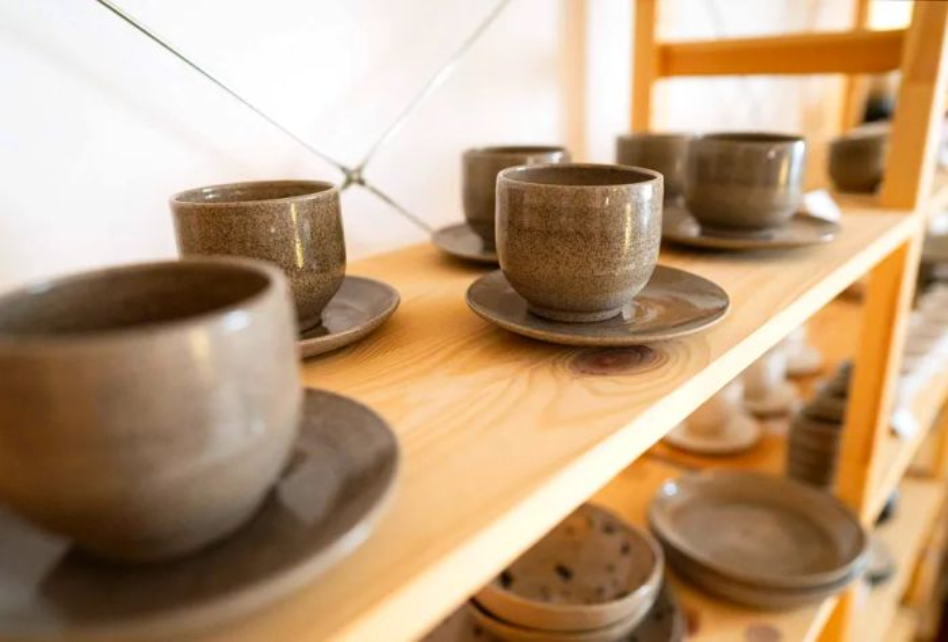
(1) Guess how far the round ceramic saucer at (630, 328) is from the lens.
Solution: 0.549 meters.
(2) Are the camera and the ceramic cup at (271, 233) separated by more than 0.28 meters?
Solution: Yep.
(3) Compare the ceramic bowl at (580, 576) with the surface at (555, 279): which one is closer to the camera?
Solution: The surface at (555, 279).
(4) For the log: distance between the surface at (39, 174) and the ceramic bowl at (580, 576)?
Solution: 0.490 meters.
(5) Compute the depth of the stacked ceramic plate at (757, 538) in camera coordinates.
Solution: 0.891 meters.
